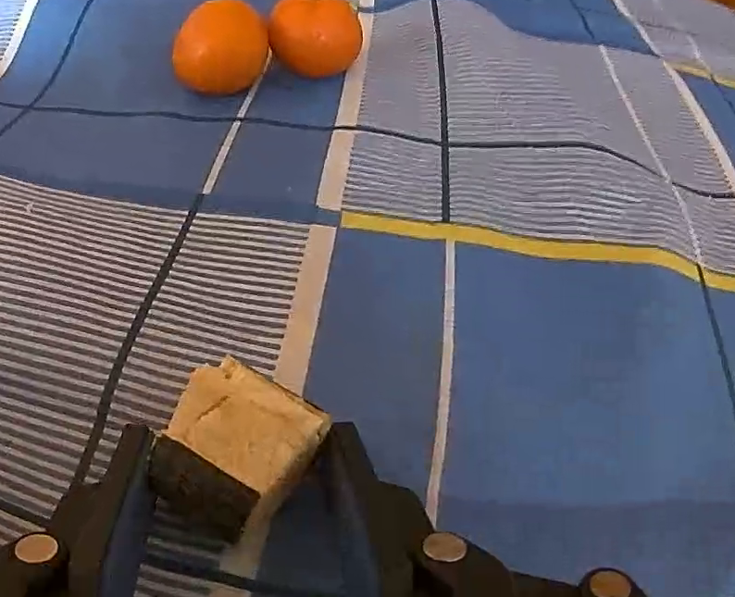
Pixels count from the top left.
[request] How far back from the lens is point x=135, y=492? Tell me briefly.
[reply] The camera sees point x=135, y=492 at a depth of 9.1 cm.
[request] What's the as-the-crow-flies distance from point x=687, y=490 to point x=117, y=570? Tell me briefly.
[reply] The estimated distance from point x=117, y=570 to point x=687, y=490 is 12.9 cm.
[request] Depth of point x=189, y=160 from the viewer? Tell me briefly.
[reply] Relative to the camera, point x=189, y=160 sits at a depth of 18.4 cm.
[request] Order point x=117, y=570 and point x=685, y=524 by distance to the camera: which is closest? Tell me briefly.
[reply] The nearer to the camera, of point x=117, y=570 and point x=685, y=524, is point x=117, y=570.
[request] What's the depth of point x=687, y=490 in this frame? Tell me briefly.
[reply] From the viewpoint of this photo, point x=687, y=490 is 12.2 cm away.
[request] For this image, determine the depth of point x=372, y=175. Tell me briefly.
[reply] Point x=372, y=175 lies at roughly 18.5 cm from the camera.
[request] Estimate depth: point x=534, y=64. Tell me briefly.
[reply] In this image, the depth of point x=534, y=64 is roughly 23.9 cm.
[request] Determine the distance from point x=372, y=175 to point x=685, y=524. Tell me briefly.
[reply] The 3D distance between point x=372, y=175 and point x=685, y=524 comes to 14.0 cm.
